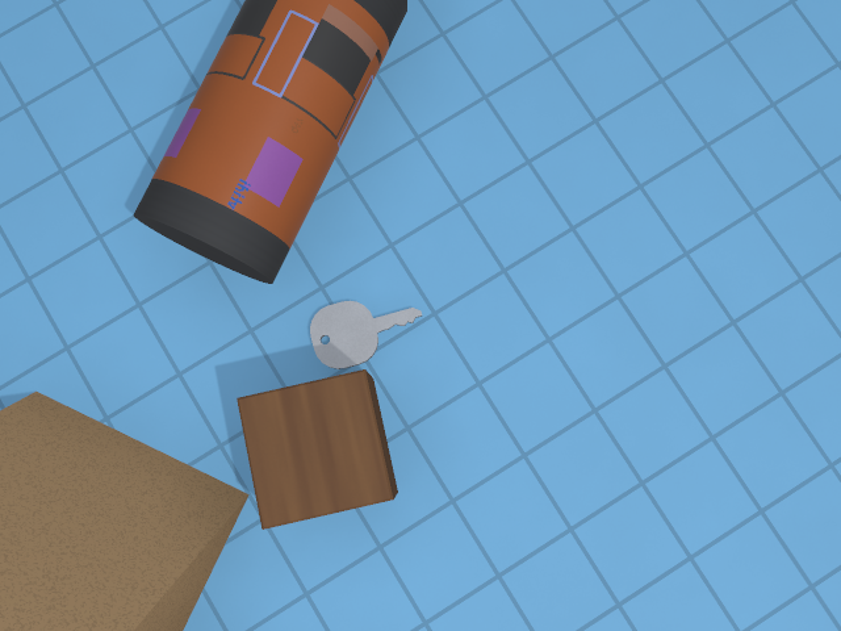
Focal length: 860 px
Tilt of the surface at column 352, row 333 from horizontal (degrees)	0
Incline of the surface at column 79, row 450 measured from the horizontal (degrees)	65
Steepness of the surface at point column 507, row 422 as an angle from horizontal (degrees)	0
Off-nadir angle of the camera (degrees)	8
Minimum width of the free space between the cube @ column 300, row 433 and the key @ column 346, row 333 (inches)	0.3
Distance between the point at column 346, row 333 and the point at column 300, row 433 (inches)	2.4
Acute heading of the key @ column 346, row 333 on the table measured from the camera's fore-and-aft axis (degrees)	79
